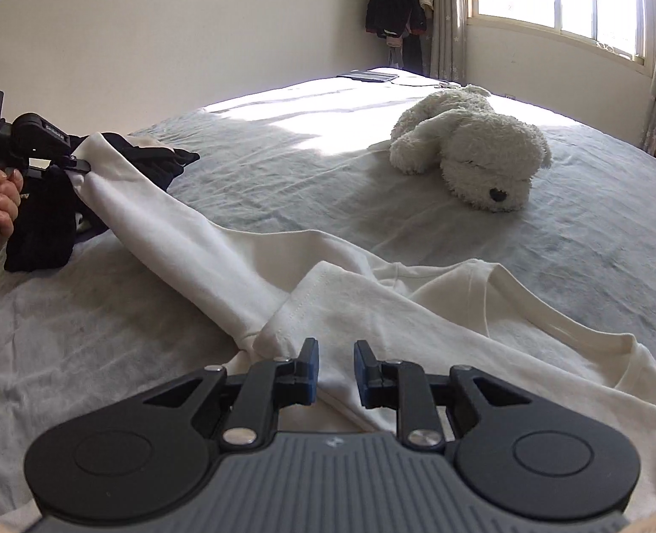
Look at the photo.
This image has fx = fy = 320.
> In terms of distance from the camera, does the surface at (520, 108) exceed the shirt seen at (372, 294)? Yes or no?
Yes.
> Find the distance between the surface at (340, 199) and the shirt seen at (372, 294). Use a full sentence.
The segment joining the surface at (340, 199) and the shirt seen at (372, 294) has a length of 195 mm.
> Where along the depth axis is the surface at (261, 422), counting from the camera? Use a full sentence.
In this image, the depth of the surface at (261, 422) is roughly 61 mm.
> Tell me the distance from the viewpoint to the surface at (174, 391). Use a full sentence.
The picture puts the surface at (174, 391) at a depth of 72 mm.
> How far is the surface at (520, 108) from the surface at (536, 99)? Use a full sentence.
The vector from the surface at (520, 108) to the surface at (536, 99) has a length of 1277 mm.
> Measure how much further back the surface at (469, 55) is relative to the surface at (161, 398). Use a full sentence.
The surface at (469, 55) sits deeper in the scene than the surface at (161, 398), by 1769 mm.
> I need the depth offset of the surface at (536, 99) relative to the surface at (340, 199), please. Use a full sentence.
The depth of the surface at (536, 99) exceeds that of the surface at (340, 199) by 1303 mm.
